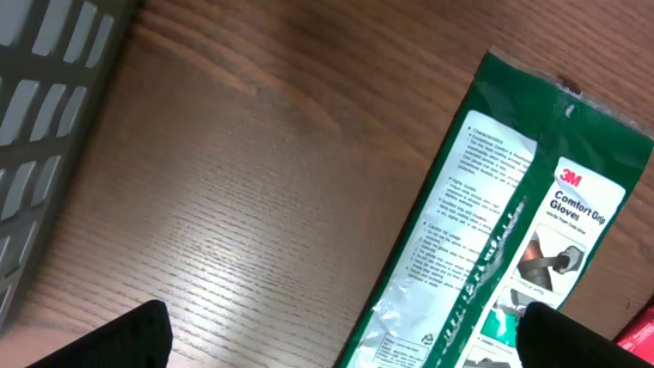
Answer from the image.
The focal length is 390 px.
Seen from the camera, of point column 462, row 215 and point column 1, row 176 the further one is point column 462, row 215.
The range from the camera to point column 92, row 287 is 9.9 in.
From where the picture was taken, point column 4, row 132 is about 5.6 in away.
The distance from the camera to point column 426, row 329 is 10.2 in.
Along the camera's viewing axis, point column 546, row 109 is 9.9 in out.
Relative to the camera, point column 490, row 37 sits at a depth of 9.8 in.
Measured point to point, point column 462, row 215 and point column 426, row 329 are 3.2 in apart.
